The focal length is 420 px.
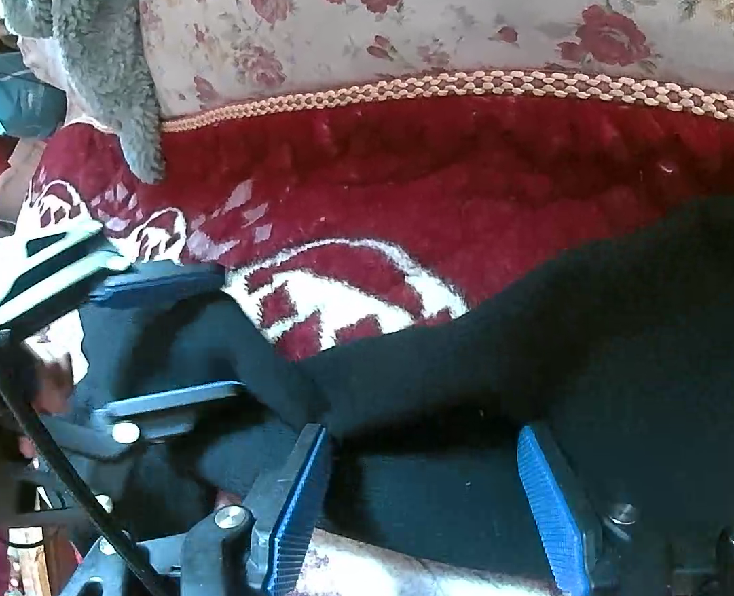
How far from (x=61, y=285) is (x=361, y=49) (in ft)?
0.54

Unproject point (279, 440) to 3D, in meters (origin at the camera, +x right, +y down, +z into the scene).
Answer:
(-0.032, 0.050, 0.142)

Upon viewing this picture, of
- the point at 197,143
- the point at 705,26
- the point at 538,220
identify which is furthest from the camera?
the point at 197,143

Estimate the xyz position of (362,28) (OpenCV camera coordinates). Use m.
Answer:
(-0.006, -0.120, 0.159)

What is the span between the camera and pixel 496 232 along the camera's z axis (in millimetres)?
150

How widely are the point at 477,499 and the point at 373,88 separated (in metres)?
0.18

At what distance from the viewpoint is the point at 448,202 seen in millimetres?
169

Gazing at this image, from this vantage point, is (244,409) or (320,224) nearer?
(244,409)

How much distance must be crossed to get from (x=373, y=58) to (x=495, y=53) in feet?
0.19

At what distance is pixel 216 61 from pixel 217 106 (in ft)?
0.14

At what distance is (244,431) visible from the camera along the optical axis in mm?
150

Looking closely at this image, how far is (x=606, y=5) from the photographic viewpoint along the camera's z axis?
0.09 metres

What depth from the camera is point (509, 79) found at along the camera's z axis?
0.452ft

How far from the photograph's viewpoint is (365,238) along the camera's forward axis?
18.8 centimetres

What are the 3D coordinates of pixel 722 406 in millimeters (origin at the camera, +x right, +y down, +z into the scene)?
(86, 26, 72)

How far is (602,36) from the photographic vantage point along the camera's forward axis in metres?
0.10

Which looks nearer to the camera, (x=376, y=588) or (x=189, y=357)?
(x=376, y=588)

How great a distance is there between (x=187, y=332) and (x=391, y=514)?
108mm

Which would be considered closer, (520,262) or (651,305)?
(651,305)

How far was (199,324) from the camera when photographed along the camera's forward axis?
164 mm

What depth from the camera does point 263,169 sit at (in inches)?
10.39

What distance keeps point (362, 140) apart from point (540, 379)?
0.15m

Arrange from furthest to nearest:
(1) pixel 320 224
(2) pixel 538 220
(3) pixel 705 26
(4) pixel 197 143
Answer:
(4) pixel 197 143 > (1) pixel 320 224 > (2) pixel 538 220 > (3) pixel 705 26
